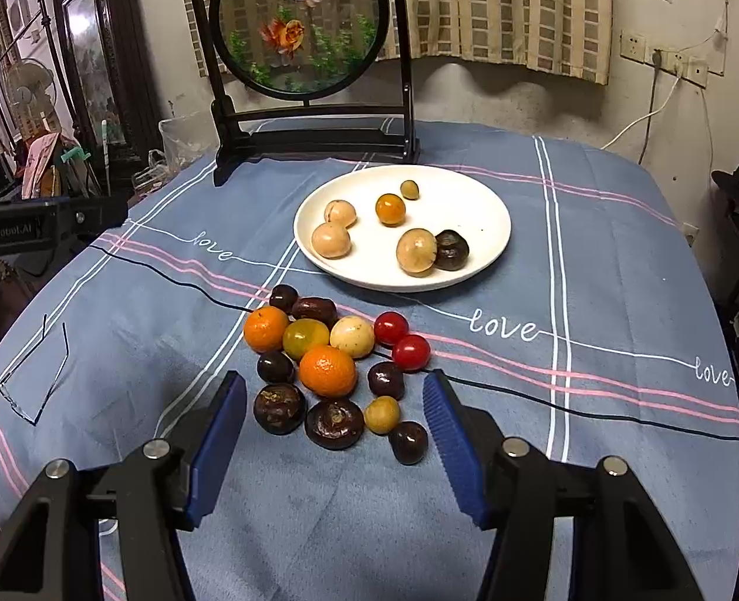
Prompt: What's the camera depth reading for point <426, 509>? Give it in centimetres. A rough figure will do. Reply in plain English.
Response: 21 centimetres, roughly.

Prompt: Would point <584, 146> be more than 110 centimetres from the camera in this shot?
Response: No

Prompt: Which of point <610, 395> or point <301, 23> is the shorter distance from the camera? Reply in plain English.
Response: Pretty sure it's point <610, 395>.

